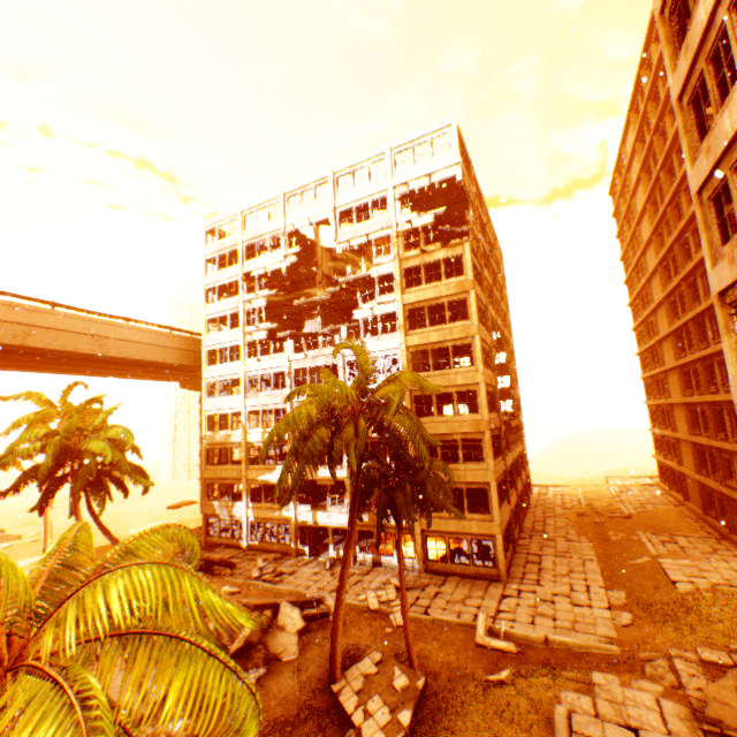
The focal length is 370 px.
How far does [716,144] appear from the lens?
9016mm

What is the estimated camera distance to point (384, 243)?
30094 millimetres

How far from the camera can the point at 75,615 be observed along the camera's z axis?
418 centimetres

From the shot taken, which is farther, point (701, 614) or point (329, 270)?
point (329, 270)

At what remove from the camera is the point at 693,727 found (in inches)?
400

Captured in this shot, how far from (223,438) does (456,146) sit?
2924 centimetres

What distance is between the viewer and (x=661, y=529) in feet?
90.7

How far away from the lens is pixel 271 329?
1247 inches

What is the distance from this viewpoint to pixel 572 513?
34.1 meters

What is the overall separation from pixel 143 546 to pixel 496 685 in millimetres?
13306

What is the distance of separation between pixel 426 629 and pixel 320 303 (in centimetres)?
2520

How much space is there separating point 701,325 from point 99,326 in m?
45.3

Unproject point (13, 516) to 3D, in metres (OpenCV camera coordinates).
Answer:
(-46.52, 19.38, 48.25)

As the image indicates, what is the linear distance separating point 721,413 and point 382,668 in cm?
2638

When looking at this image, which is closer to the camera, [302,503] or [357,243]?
[357,243]

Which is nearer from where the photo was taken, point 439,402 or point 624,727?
point 624,727

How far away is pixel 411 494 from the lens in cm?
1363

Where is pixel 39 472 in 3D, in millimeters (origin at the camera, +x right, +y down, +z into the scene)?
(-19865, 6297, 22266)

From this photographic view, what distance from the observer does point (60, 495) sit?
66.4m

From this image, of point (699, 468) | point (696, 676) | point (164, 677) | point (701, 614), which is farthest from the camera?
point (699, 468)

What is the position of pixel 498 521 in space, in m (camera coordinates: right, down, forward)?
(7.65, 9.01, 21.75)

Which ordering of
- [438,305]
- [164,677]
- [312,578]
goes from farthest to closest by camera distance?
[438,305]
[312,578]
[164,677]

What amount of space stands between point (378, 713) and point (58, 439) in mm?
22170
